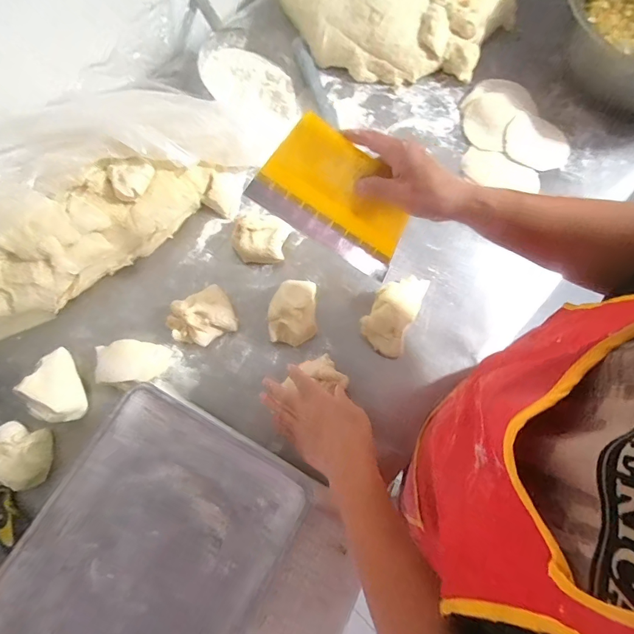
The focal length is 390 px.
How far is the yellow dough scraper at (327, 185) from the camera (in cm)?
45.4
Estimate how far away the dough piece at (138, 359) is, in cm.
55.2
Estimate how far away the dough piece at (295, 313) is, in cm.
57.1
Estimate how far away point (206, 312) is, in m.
0.552
